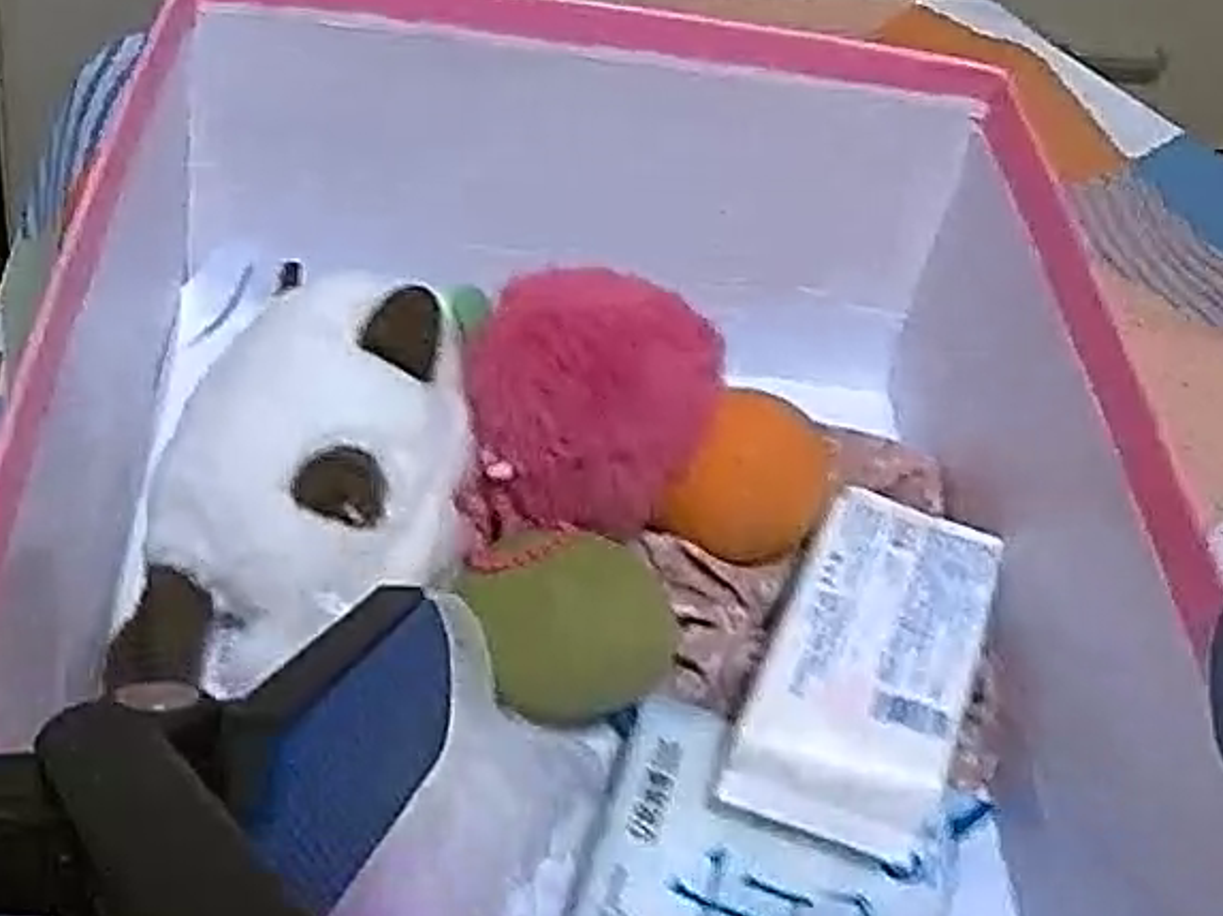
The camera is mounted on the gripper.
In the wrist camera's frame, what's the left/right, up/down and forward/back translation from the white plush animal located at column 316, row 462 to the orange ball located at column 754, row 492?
Right: 8.4 cm; down: 1.2 cm; forward: 4.7 cm
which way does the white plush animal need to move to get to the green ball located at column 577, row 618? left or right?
Right
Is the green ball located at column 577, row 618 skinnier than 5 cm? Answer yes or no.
Yes
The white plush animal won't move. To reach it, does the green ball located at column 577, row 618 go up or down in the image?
Up
